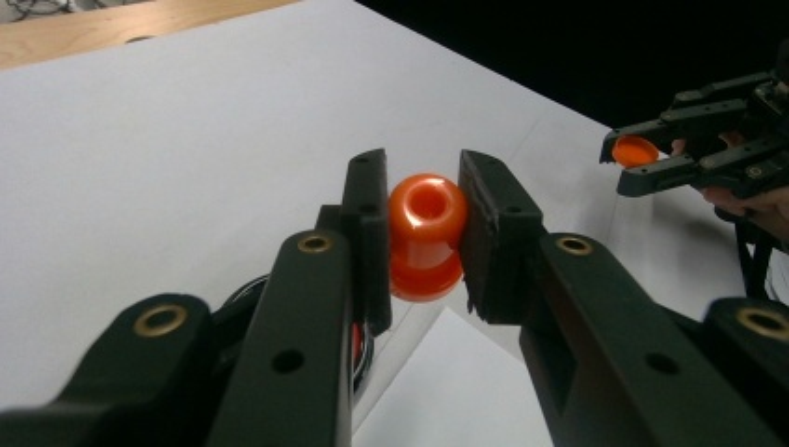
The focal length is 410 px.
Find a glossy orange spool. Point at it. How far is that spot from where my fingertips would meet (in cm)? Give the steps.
Where the fingertips would meet: at (412, 206), depth ≈ 10.8 cm
Glossy orange spool: at (428, 209), depth ≈ 9.8 cm
Forward = object depth - fingertip depth = 9.8 - 10.8 = -1.0 cm
Right of the fingertips ≈ 0.4 cm
Down from the fingertips ≈ 0.1 cm
Distance = √(forward² + right² + down²) = √((-1.0)² + 0.4² + 0.1²) = 1.1 cm
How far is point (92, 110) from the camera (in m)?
0.248
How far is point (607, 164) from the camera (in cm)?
38.3
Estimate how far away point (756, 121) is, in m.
0.257
